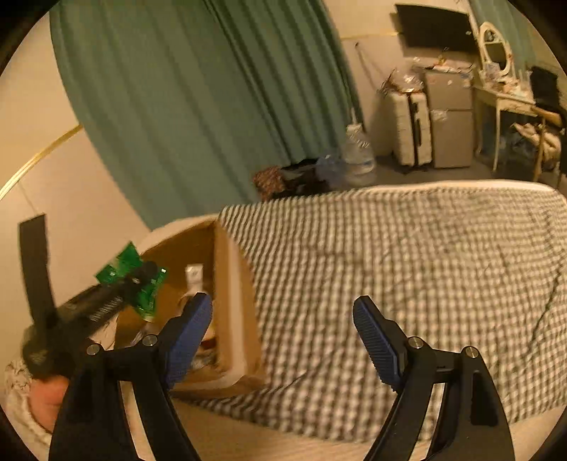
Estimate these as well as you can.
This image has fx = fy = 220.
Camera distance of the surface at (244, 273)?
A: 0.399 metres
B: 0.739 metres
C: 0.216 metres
A: 0.399 metres
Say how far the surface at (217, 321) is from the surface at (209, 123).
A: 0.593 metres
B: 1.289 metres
B: 1.289 metres
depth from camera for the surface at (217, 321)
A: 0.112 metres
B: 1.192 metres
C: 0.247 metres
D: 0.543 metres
C: 0.247 metres
